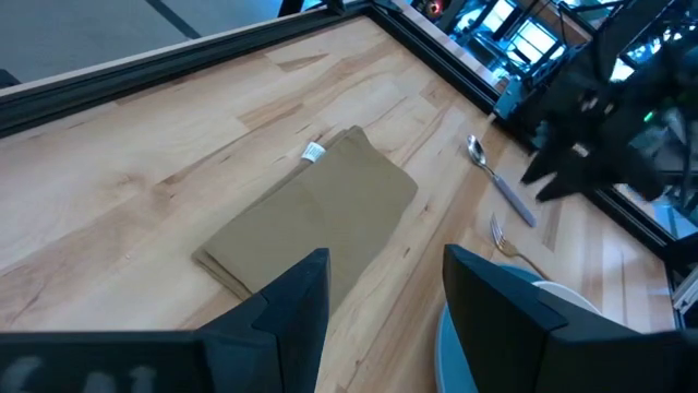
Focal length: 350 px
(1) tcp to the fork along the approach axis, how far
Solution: 12.5in
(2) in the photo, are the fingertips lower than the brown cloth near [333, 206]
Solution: Yes
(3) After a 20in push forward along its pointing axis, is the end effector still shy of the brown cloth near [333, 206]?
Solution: No
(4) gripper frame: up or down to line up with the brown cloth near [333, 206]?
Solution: Down
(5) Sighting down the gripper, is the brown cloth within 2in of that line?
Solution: No
